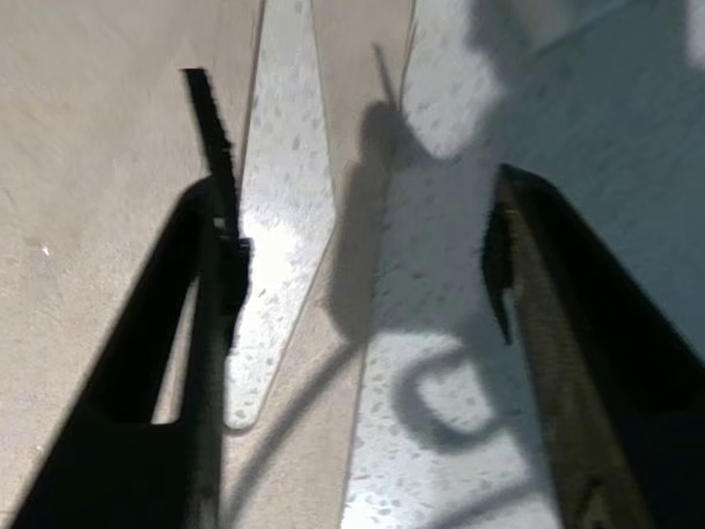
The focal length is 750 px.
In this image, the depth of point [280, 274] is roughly 24.1cm.
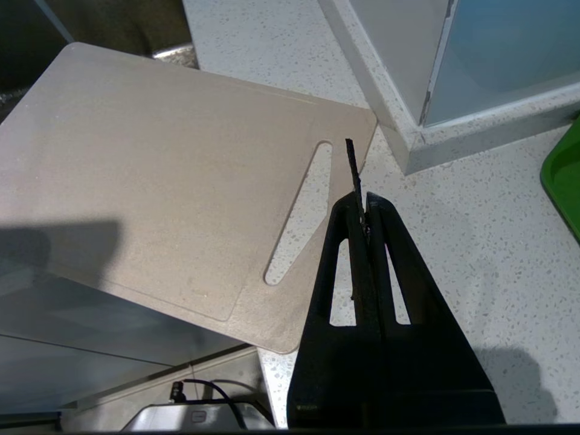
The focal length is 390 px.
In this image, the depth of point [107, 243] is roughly 35.8cm.
